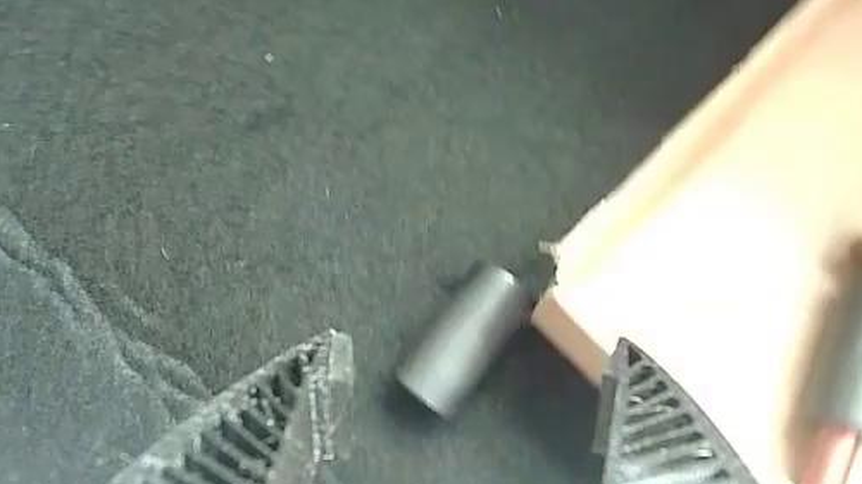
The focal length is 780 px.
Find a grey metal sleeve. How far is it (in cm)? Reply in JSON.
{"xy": [490, 307], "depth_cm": 18.1}
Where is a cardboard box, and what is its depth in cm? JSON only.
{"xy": [704, 262], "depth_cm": 19.0}
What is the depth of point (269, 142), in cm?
20.6
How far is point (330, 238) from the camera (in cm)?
19.9
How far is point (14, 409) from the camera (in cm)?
19.7
